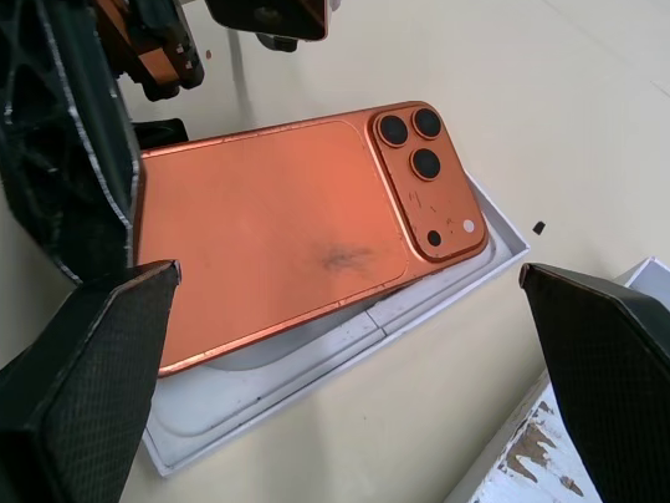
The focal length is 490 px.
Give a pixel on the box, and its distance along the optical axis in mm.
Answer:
(298, 366), 212 mm

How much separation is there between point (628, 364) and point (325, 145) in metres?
0.152

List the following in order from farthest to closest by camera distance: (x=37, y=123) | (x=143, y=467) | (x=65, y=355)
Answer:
1. (x=143, y=467)
2. (x=37, y=123)
3. (x=65, y=355)

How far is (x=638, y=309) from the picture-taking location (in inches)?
2.85

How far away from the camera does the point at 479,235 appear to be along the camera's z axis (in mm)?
223

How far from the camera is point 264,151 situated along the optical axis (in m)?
0.189

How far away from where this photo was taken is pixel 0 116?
0.305ft

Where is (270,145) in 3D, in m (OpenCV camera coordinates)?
(-0.025, -0.042, 0.191)

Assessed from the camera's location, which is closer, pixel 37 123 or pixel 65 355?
pixel 65 355

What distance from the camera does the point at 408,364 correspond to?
221mm

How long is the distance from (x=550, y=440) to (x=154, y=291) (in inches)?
7.52

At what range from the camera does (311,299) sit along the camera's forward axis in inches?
7.46

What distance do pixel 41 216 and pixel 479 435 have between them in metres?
0.188

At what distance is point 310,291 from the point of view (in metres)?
0.190

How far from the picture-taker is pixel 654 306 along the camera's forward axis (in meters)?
0.073

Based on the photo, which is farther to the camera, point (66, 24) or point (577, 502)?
point (577, 502)

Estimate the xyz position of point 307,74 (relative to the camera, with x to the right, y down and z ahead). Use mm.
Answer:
(-16, -106, 290)

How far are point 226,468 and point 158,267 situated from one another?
0.421 feet
